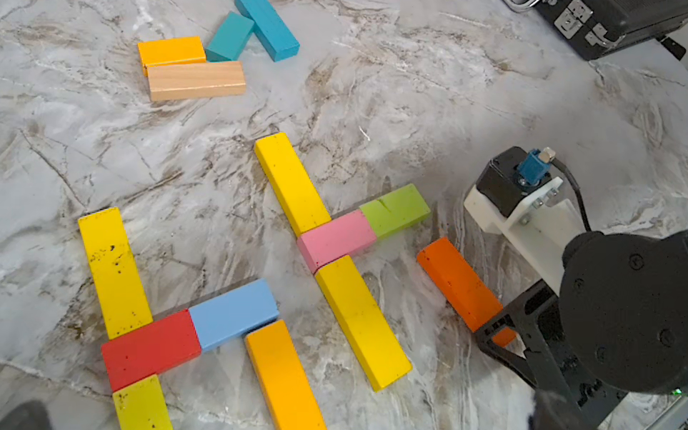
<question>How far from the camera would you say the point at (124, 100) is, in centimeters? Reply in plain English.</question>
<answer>The point at (124, 100) lies at roughly 40.8 cm from the camera.</answer>
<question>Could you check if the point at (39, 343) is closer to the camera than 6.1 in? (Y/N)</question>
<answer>N</answer>
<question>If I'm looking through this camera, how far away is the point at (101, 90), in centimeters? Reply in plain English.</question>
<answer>The point at (101, 90) appears at a camera distance of 40.5 cm.</answer>
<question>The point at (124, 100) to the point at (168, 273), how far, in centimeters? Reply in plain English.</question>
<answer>The point at (124, 100) and the point at (168, 273) sit about 16.1 cm from each other.</answer>
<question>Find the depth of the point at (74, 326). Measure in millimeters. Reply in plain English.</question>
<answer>The distance from the camera to the point at (74, 326) is 324 mm.</answer>
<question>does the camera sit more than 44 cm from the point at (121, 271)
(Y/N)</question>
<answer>N</answer>
